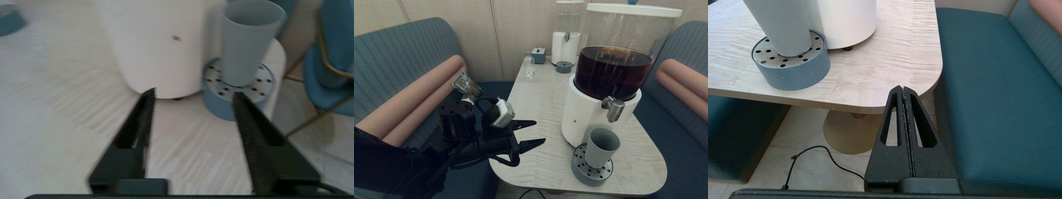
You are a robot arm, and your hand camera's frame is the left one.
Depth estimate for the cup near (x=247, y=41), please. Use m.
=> That's 0.224 meters.
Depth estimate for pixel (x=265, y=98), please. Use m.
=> That's 0.282 meters.
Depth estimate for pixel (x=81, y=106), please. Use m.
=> That's 0.357 meters.
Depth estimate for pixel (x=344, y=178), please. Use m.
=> That's 0.999 meters.
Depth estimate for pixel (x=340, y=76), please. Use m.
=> That's 0.657 meters.
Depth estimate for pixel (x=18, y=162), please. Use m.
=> That's 0.286 meters.
